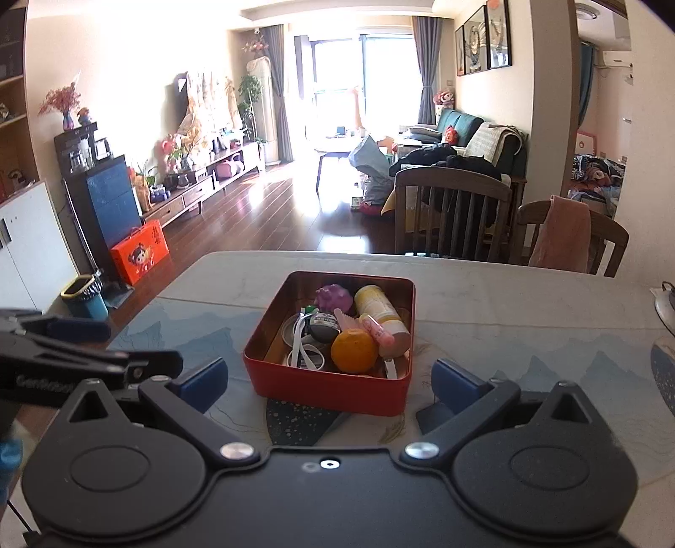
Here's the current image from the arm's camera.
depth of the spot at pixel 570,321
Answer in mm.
~398mm.
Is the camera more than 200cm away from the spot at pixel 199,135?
Yes.
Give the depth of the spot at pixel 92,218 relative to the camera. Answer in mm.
~1649mm.
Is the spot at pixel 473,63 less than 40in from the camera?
No.
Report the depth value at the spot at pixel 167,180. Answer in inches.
~106.2in.
